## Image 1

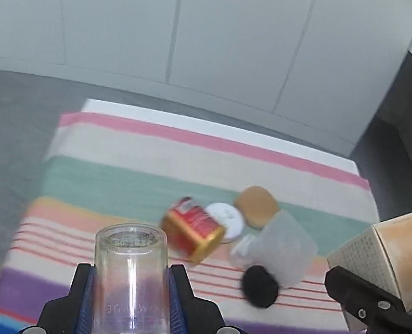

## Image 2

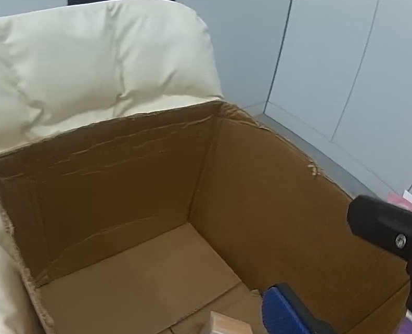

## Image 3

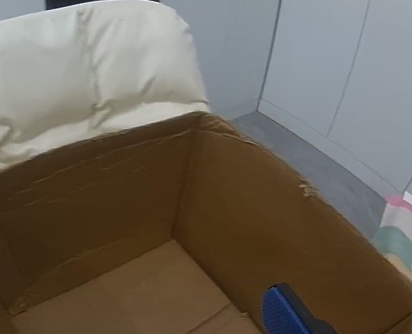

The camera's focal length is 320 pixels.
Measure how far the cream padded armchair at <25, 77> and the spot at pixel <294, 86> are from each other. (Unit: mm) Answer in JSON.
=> {"value_mm": 1412}
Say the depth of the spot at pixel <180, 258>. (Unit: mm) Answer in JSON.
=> {"value_mm": 442}
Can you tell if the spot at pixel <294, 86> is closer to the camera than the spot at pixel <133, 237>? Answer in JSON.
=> {"value": false}
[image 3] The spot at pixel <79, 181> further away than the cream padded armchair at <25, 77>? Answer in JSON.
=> {"value": false}
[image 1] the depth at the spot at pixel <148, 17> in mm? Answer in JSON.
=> {"value_mm": 1130}
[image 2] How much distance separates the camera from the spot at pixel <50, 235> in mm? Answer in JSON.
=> {"value_mm": 327}
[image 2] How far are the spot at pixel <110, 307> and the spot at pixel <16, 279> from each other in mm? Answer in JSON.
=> {"value_mm": 129}
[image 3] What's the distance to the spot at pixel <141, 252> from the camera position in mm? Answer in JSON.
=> {"value_mm": 429}
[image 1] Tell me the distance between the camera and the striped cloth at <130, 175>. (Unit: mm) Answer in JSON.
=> {"value_mm": 449}
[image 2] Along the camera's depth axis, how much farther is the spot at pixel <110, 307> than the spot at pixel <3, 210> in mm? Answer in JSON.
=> {"value_mm": 173}
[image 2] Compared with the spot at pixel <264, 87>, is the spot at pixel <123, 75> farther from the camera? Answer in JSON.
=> {"value": false}
